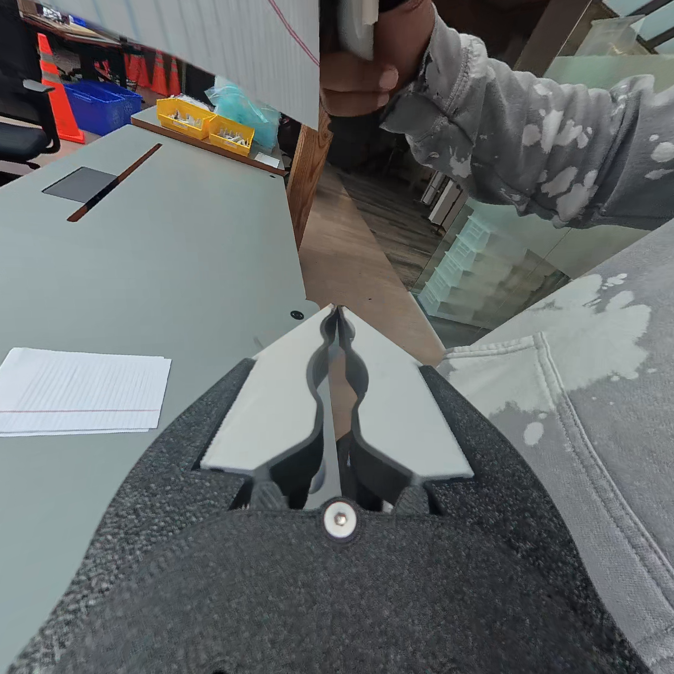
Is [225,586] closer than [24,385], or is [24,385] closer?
[225,586]

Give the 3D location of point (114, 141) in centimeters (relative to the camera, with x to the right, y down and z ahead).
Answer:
(-92.8, -81.4, 117.8)

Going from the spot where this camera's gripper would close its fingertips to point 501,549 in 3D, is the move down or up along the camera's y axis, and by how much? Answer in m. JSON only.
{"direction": "down", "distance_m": 0.051}

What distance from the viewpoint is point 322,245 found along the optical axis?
9.886 ft

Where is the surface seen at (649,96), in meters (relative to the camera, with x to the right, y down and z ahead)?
(0.296, -0.228, 0.268)

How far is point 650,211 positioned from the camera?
30.4 cm

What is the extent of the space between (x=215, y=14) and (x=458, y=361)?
329 mm

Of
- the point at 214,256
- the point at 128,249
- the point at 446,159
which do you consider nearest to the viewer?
the point at 446,159

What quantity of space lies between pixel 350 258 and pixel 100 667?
312.5 centimetres

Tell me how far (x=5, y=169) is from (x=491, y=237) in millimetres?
3431

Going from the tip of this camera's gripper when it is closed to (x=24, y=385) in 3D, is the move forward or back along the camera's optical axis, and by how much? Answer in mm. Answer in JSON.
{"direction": "forward", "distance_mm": 223}

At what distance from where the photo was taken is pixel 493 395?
273mm

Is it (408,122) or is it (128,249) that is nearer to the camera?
(408,122)

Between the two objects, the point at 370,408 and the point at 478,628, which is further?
the point at 370,408

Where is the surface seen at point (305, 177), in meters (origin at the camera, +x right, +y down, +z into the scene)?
(-0.214, -1.073, 1.906)

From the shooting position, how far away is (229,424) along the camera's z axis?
0.074m

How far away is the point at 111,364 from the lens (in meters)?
0.441

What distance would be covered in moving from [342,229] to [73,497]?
3.717 meters

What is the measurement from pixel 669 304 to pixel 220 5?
1.002 feet

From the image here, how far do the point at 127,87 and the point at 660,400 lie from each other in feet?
23.455

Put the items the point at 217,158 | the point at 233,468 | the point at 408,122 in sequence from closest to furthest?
the point at 233,468, the point at 408,122, the point at 217,158

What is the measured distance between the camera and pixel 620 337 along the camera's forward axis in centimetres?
21.1

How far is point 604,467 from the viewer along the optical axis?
19.4 cm

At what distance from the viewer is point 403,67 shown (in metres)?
0.228

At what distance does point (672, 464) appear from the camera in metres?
0.169

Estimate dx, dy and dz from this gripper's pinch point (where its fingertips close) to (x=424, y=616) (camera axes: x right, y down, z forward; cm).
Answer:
(1.3, 5.5, -11.2)

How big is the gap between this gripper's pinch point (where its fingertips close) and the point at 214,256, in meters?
0.746
